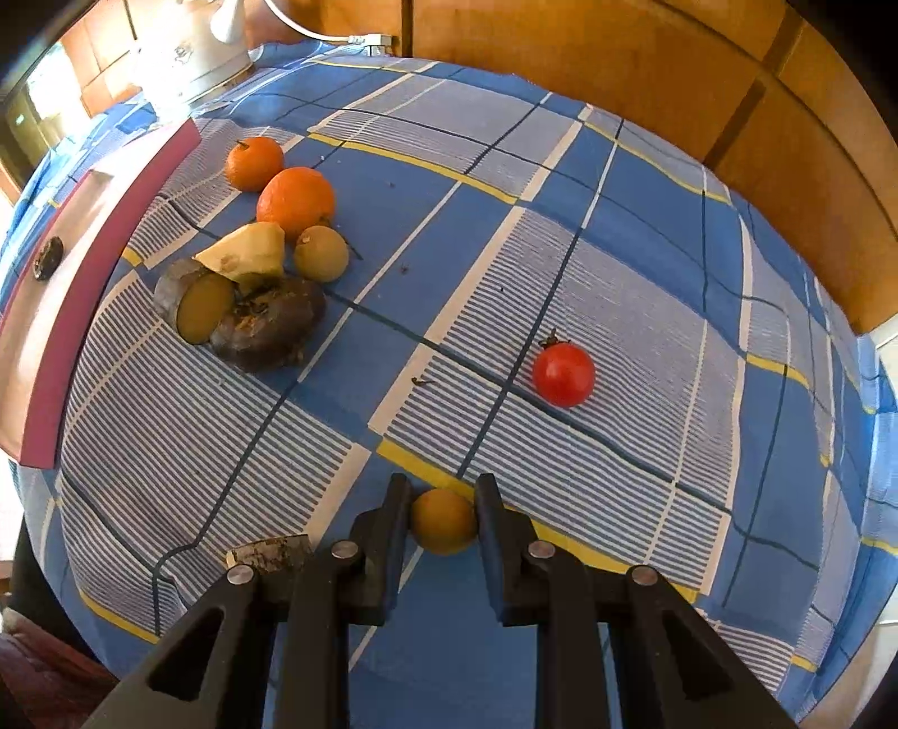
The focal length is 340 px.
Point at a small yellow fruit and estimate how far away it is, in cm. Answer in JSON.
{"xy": [444, 522], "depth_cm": 10.5}
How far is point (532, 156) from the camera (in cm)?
19.6
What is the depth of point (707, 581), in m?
0.113
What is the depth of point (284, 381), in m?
0.136
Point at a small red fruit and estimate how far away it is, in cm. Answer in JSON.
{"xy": [562, 368], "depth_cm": 12.7}
